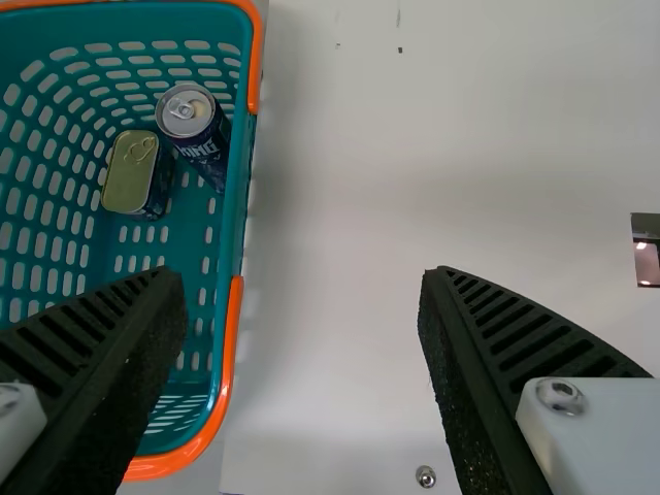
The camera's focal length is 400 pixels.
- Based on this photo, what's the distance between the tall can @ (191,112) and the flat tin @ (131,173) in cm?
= 15.1
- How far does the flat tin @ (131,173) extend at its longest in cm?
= 10.1
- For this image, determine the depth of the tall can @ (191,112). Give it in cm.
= 35.3
